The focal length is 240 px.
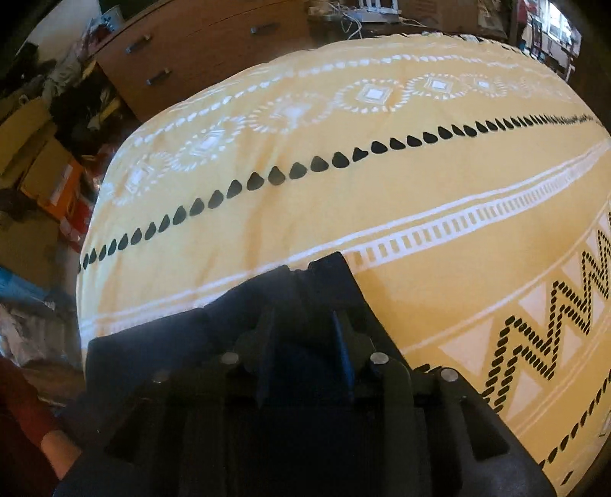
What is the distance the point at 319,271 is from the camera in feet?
0.502

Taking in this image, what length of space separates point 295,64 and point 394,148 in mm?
232

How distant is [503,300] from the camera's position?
0.399ft

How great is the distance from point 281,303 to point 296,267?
0.029 metres

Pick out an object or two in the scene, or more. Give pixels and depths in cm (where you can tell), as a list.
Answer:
- dark jeans [298,283]: 15.2 cm
- wooden dresser [199,50]
- bedspread [344,184]: 18.0 cm

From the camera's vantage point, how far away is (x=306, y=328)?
0.131m

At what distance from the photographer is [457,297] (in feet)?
0.434

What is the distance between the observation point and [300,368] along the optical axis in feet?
0.401

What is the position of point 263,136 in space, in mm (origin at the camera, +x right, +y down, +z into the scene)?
(-42, -119, 215)

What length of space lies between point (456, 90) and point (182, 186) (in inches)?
13.78

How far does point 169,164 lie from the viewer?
0.234 meters

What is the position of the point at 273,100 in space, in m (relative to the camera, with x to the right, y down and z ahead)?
(-0.037, -0.185, 0.240)

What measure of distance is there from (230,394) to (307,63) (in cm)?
38.6

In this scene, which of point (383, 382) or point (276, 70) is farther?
point (276, 70)

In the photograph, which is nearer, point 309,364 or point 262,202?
point 309,364

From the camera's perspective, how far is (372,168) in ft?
0.590

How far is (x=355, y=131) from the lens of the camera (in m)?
0.199

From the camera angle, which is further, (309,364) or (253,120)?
(253,120)
